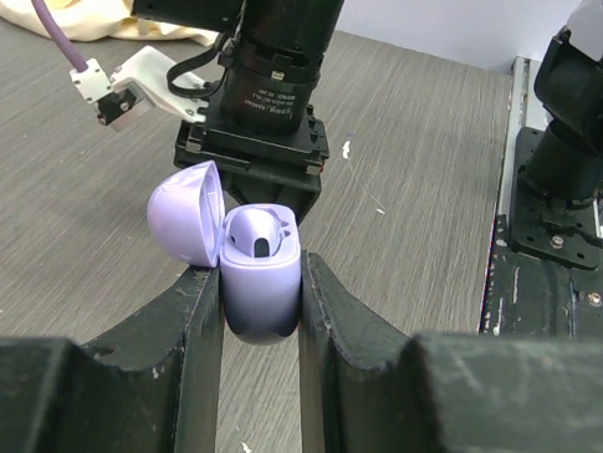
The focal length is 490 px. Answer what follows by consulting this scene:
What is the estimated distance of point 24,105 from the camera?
18.91 inches

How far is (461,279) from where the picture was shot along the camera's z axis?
39.2cm

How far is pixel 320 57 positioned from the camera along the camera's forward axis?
0.287 meters

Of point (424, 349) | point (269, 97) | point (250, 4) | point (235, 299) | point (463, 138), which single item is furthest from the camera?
point (463, 138)

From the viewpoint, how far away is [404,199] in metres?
0.452

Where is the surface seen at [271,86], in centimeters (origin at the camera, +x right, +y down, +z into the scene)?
(-1.8, -8.3, 28.5)

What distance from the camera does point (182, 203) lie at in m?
0.112

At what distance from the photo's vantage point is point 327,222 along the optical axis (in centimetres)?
41.8

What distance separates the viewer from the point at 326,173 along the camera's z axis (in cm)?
46.5

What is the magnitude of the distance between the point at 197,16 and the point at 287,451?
0.244m

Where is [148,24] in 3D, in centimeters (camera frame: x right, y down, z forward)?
(-19.2, -25.4, 58.7)

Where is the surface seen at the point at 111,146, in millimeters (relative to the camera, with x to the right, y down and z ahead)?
(-182, -77, 452)

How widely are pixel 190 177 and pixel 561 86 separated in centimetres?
37.7

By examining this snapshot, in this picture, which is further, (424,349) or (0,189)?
(0,189)

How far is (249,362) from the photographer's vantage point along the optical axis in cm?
31.7

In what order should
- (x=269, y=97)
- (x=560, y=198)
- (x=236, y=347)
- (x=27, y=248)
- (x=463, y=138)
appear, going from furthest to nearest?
(x=463, y=138), (x=560, y=198), (x=27, y=248), (x=236, y=347), (x=269, y=97)

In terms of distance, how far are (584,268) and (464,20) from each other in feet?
1.425

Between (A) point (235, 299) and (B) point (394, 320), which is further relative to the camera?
(B) point (394, 320)

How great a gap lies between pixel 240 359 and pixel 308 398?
0.742 feet

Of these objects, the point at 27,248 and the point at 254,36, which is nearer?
the point at 254,36

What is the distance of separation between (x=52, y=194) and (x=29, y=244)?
2.22 inches

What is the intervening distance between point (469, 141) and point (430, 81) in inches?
5.05

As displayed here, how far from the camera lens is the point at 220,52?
0.291 meters
